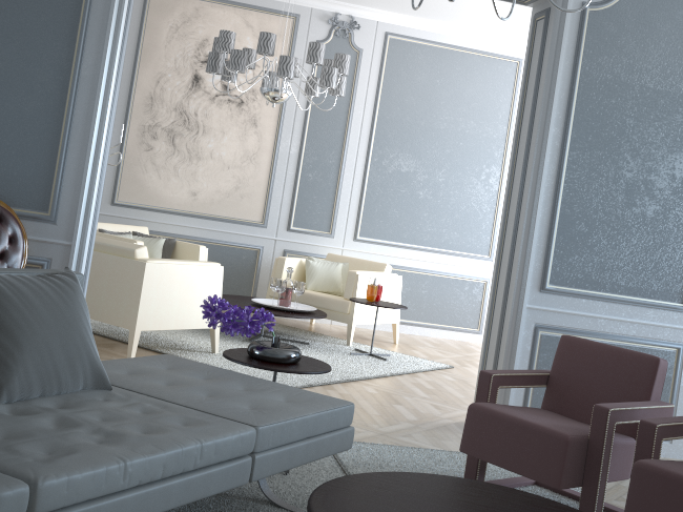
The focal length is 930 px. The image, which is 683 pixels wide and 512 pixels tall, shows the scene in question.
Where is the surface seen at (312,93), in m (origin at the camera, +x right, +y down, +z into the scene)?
(-0.21, -1.20, 6.80)

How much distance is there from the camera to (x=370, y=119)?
8034 mm

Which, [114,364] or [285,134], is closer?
[114,364]

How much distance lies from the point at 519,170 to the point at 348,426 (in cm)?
205

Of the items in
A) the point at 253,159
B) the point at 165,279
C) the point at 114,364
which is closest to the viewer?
the point at 114,364

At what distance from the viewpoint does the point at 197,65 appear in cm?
770

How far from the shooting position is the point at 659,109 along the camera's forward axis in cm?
462

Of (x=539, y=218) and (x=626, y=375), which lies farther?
(x=539, y=218)

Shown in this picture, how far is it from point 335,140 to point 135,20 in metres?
1.94

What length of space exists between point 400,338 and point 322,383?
106 inches

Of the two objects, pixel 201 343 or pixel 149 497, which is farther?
pixel 201 343

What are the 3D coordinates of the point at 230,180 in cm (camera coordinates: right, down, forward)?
(-93, -64, 783)

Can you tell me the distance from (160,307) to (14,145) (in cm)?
153

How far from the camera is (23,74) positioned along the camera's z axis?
4004mm

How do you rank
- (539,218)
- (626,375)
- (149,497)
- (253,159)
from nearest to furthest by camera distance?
(149,497)
(626,375)
(539,218)
(253,159)

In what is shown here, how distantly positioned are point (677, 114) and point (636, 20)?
1.70 feet

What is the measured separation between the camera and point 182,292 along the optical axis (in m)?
5.42

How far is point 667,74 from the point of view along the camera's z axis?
15.1 feet

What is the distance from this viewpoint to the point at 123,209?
768cm

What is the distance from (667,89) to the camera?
4.62m

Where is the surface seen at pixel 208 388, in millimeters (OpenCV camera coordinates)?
(-419, 416, 2991)

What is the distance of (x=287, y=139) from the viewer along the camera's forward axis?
7.90m

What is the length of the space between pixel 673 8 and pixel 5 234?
334 centimetres
